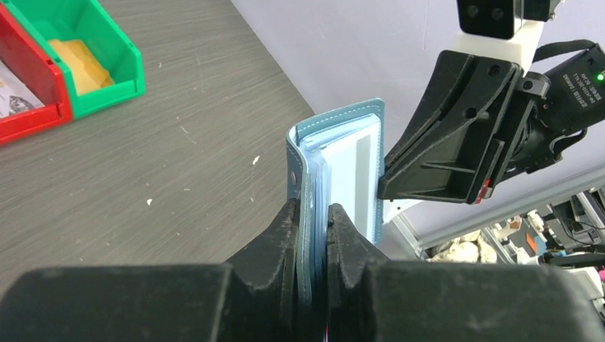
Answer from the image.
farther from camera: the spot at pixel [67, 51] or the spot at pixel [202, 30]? the spot at pixel [202, 30]
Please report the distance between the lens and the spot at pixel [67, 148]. 48.3 cm
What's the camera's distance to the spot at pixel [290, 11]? 86.2 cm
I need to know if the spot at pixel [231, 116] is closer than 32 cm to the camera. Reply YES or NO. NO
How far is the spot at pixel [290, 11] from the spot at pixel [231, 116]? 33.7 cm
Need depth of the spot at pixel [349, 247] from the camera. 9.1 cm
